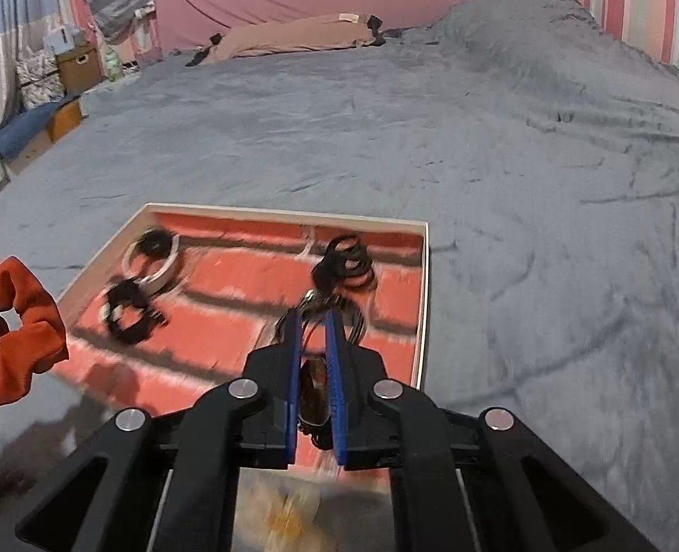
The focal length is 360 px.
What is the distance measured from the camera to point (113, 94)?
4.503 feet

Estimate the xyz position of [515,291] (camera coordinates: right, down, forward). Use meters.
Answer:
(0.165, 0.018, 0.311)

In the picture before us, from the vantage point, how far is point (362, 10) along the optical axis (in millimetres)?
1313

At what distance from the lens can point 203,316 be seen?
1.013 ft

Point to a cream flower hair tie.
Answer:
[286,531]

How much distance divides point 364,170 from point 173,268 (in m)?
0.280

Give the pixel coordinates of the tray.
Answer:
(420, 291)

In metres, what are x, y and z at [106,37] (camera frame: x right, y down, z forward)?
(-1.327, -1.329, 1.409)

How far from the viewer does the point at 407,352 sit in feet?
0.904

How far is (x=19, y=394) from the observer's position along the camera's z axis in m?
0.131

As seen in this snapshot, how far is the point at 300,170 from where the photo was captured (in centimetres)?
48.7

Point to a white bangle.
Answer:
(166, 268)

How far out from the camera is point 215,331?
297 mm

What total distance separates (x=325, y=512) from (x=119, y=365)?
20.8 centimetres

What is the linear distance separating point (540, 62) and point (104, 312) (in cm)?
94.0

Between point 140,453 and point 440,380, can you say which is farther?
point 440,380

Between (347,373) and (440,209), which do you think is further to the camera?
(440,209)

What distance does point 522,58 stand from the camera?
70.2 cm

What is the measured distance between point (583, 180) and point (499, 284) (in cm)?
25.5

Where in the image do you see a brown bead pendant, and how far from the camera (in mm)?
(315, 388), 118 mm

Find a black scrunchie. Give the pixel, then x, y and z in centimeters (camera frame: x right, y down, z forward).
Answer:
(128, 315), at (-20.2, 4.3, 30.7)

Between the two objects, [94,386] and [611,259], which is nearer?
[94,386]
